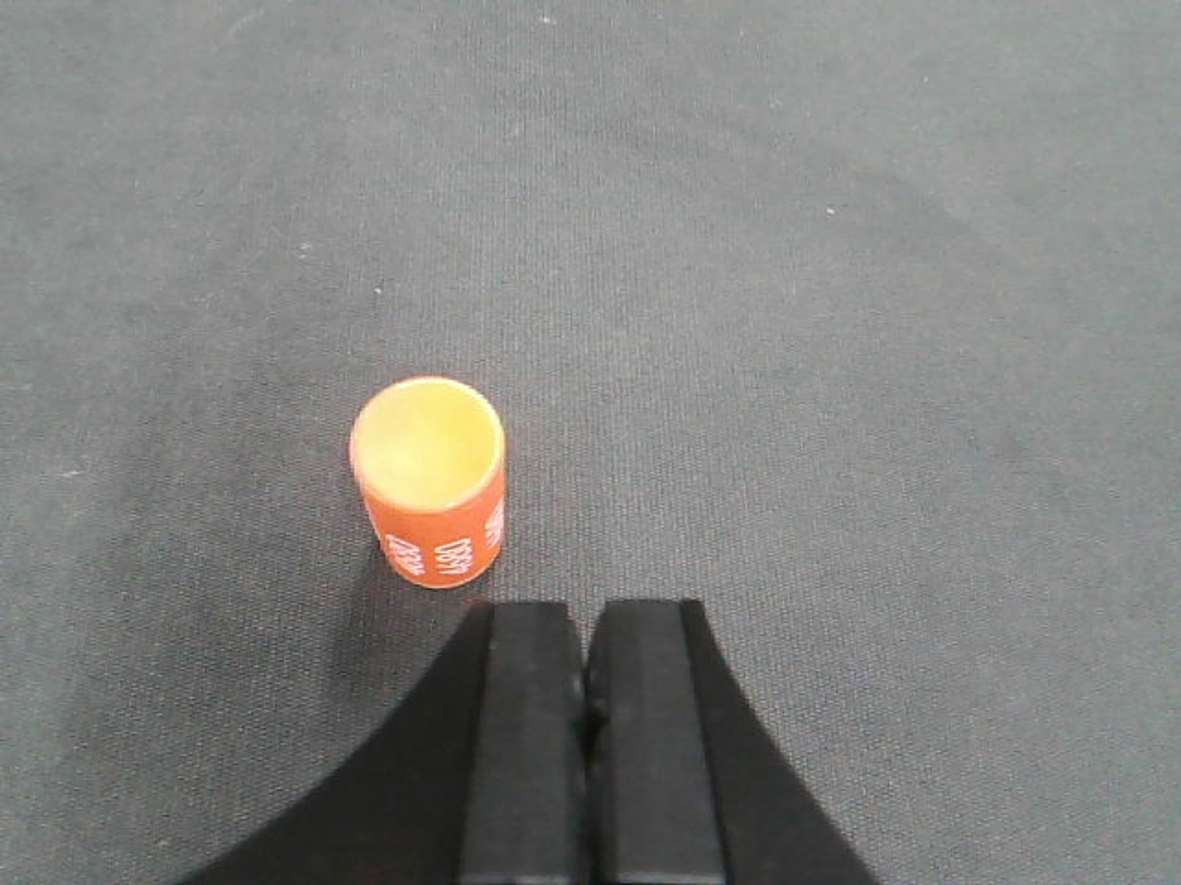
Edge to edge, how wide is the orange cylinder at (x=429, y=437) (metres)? I'd estimate 0.042 metres.
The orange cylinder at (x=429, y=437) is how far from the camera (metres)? The depth is 0.270 metres.
